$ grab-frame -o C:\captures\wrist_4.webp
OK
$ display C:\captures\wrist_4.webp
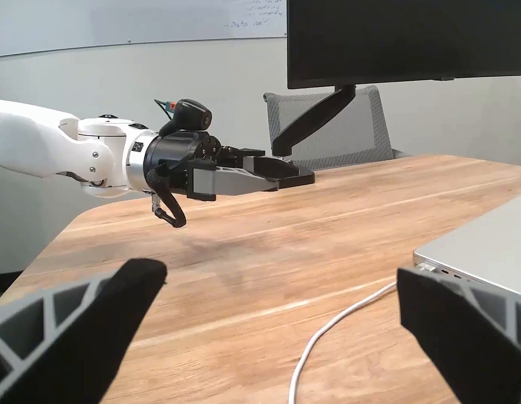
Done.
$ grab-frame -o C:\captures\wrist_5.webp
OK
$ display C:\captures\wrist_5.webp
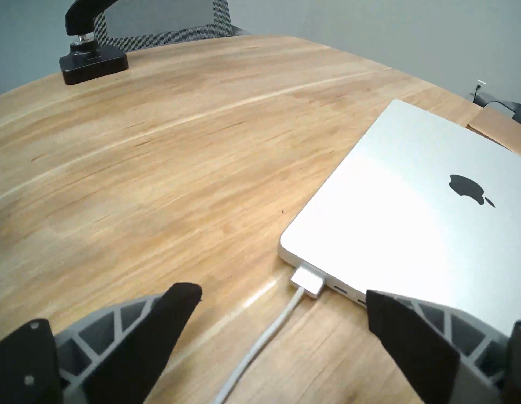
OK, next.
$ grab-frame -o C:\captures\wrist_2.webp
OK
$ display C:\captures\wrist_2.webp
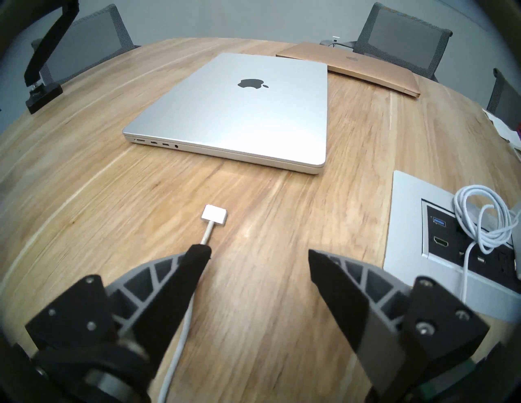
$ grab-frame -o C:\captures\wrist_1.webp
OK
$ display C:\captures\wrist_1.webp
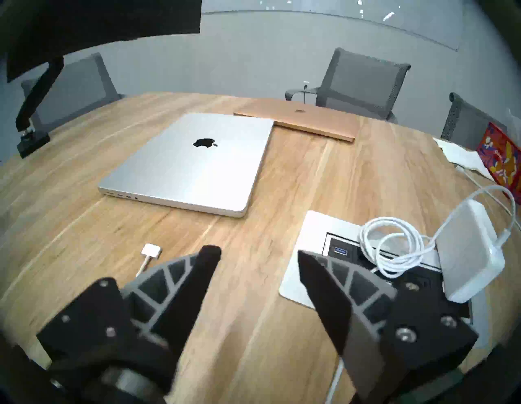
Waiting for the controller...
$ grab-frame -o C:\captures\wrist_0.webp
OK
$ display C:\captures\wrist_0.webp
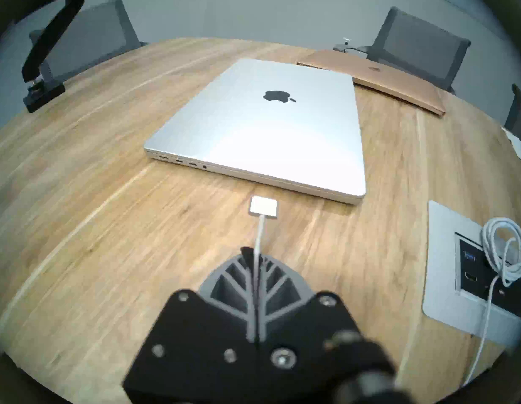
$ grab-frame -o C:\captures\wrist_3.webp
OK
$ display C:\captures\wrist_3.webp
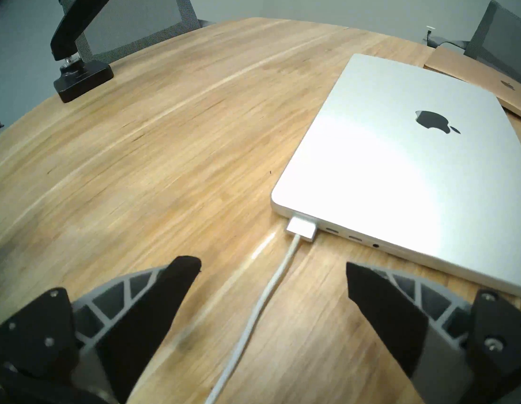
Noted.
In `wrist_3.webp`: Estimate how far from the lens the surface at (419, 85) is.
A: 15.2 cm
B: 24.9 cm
B
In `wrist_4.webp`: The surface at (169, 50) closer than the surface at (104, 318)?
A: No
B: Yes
A
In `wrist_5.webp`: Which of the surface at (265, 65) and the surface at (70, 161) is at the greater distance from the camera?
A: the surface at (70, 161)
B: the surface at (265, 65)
B
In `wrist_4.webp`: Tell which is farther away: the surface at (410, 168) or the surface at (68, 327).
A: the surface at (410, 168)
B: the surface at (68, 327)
A
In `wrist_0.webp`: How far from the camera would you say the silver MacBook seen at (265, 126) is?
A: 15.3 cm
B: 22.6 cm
B
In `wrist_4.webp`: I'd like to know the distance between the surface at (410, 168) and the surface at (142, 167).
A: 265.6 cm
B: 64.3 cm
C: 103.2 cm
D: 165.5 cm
B
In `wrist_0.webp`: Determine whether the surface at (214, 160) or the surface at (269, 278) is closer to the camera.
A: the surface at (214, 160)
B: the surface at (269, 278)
B
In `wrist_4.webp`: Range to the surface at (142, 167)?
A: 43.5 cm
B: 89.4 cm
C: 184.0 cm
A
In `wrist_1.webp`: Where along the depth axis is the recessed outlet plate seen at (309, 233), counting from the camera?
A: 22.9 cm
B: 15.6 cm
A
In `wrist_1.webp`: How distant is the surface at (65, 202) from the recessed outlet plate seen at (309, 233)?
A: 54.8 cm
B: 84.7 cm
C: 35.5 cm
C
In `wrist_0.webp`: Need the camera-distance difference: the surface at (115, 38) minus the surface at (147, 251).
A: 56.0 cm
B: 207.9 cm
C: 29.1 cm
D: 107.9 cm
A
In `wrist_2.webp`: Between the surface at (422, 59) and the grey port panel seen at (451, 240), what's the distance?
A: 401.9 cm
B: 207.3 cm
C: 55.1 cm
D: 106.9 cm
D
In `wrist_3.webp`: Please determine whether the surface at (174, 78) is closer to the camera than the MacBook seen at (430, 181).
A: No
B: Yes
A
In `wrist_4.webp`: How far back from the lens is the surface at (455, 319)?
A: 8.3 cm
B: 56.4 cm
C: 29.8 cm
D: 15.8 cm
A
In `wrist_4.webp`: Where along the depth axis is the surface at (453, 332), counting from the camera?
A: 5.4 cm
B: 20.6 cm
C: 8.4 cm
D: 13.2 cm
C
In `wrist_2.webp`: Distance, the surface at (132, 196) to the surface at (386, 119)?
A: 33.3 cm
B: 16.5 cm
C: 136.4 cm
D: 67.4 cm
A
